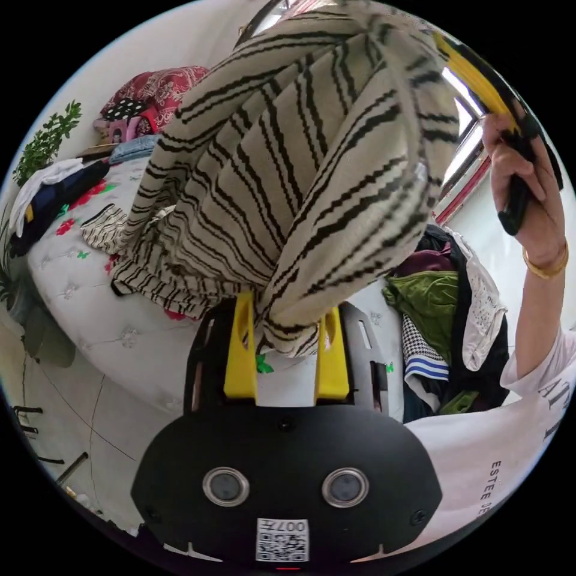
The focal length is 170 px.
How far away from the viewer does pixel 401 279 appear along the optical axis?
46.6 centimetres

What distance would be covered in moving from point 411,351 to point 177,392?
484 mm

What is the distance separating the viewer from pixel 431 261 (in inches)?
17.18

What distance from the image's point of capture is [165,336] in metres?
0.200

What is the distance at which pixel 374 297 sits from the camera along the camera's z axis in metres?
0.444

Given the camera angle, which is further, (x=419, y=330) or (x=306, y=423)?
(x=419, y=330)

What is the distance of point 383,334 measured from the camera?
0.382 m

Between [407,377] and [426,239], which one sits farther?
[426,239]

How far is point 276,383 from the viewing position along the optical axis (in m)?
0.229

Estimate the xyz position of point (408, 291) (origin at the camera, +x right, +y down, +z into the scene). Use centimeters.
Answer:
(35.2, 0.0, 42.9)

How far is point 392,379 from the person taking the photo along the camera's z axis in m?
0.318

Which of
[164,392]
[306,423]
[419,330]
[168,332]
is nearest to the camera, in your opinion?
[306,423]

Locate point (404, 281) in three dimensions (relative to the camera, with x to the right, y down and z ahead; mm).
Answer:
(359, -33, 455)

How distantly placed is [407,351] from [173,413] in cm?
49.6

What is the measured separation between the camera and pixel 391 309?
45.1cm

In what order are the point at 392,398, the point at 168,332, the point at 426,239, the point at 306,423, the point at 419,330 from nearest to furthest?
the point at 306,423, the point at 168,332, the point at 392,398, the point at 419,330, the point at 426,239

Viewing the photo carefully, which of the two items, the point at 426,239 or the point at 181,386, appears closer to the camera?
the point at 181,386

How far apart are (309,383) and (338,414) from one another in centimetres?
22.6

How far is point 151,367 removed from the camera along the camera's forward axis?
0.167m

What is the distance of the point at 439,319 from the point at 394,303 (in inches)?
5.82

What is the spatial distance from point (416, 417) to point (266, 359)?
0.407 meters

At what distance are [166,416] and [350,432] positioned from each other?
0.254 metres

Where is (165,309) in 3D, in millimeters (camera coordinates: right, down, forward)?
(-193, 28, 220)
